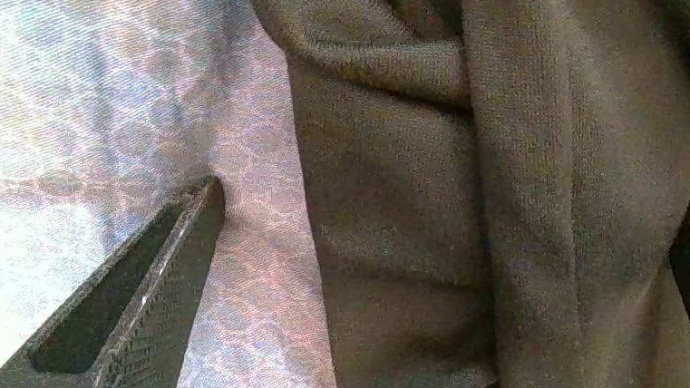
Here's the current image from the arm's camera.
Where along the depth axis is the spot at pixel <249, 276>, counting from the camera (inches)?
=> It's roughly 4.5 inches from the lens.
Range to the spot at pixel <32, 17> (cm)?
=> 9.8 centimeters, roughly.
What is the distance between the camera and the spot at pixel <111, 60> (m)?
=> Depth: 0.101 meters.
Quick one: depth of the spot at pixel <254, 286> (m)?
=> The spot at pixel <254, 286> sits about 0.114 meters away.
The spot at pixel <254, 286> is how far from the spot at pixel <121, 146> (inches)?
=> Around 1.3 inches.
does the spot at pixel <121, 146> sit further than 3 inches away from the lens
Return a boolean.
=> True
